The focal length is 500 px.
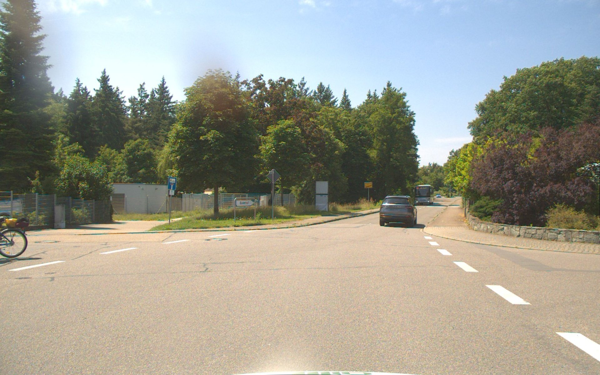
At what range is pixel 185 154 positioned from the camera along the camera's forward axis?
107 ft

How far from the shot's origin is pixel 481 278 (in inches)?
357

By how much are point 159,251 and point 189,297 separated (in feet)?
21.5

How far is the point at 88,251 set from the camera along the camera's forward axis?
45.0ft

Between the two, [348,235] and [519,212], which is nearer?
[348,235]

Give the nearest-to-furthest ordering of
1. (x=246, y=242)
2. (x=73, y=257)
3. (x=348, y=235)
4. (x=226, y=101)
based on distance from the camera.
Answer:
(x=73, y=257) → (x=246, y=242) → (x=348, y=235) → (x=226, y=101)

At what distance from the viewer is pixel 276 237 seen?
18.2m

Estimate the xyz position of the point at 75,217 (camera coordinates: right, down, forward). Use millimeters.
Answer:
(-13247, 1847, 29096)

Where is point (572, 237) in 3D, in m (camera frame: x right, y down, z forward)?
(9.14, 1.73, 17.23)

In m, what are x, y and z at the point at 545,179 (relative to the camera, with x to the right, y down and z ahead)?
(10.35, -0.19, 21.69)

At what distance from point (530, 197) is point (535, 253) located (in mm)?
8951

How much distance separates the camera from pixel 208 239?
17681 mm

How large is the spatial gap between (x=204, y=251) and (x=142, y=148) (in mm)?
68421

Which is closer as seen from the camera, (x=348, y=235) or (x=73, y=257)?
(x=73, y=257)

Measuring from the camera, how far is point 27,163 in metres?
27.4

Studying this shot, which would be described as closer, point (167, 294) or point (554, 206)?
point (167, 294)

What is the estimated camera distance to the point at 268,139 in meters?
40.3

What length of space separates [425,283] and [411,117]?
72775 mm

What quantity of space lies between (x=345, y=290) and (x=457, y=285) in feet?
6.36

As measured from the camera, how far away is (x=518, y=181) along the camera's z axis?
22.0 m

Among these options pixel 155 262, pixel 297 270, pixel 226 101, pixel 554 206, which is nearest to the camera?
pixel 297 270

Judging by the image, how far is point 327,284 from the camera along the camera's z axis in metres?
8.55

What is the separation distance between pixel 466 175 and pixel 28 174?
25.4 meters
